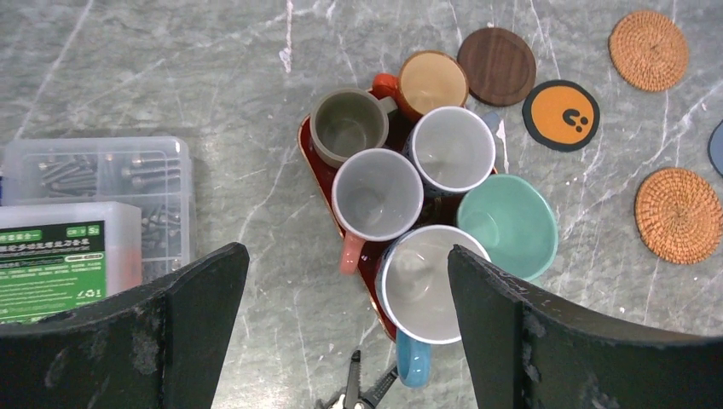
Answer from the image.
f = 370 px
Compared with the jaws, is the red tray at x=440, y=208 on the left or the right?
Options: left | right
right
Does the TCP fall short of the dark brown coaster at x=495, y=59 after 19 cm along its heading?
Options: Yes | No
Yes
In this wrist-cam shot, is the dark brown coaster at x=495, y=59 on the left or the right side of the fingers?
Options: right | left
right
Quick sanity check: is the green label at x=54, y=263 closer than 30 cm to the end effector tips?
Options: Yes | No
Yes
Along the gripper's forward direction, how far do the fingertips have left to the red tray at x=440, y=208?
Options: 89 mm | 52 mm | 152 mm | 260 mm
152 mm
